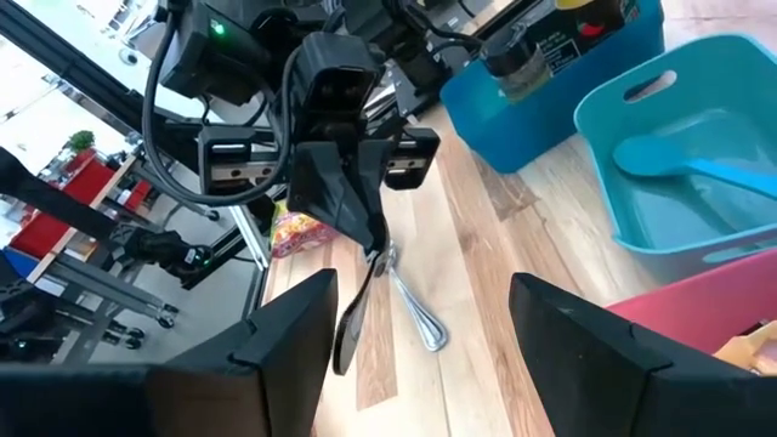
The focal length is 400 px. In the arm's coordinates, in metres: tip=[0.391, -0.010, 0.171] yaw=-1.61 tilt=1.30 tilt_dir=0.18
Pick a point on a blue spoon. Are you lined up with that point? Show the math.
Blue spoon: pixel (648, 157)
Where the gripper would land if lowered vertically: below the picture
Offset right in the picture ≈ 0.098 m
Offset up in the picture ≈ 0.178 m
Picture right, in the arm's axes = (cos(yaw), sin(yaw)) = (cos(-1.61), sin(-1.61)) = (-0.039, -0.999)
Picture up, in the arm's axes = (-sin(yaw), cos(yaw)) = (0.999, -0.039)
Move = offset right * picture right + offset up * picture up = 0.098 * (-0.039, -0.999) + 0.178 * (0.999, -0.039) = (0.174, -0.105) m
Target = tip + move = (0.391, -0.010) + (0.174, -0.105) = (0.565, -0.115) m
Distance to move = sqrt(0.174^2 + (-0.105)^2) = 0.203 m
Lined up (within 0.02 m)? 0.203 >= 0.02, so no
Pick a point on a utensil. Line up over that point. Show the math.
Utensil: pixel (432, 331)
Where the gripper would land if lowered vertically: below the picture
Offset right in the picture ≈ -0.109 m
Offset up in the picture ≈ 0.123 m
Picture right, in the arm's axes = (cos(yaw), sin(yaw)) = (cos(-1.61), sin(-1.61)) = (-0.039, -0.999)
Picture up, in the arm's axes = (-sin(yaw), cos(yaw)) = (0.999, -0.039)
Move = offset right * picture right + offset up * picture up = -0.109 * (-0.039, -0.999) + 0.123 * (0.999, -0.039) = (0.127, 0.104) m
Target = tip + move = (0.391, -0.010) + (0.127, 0.104) = (0.518, 0.094) m
Distance to move = sqrt(0.127^2 + 0.104^2) = 0.164 m
Lined up before the move (within 0.02 m)? 0.164 >= 0.02, so no
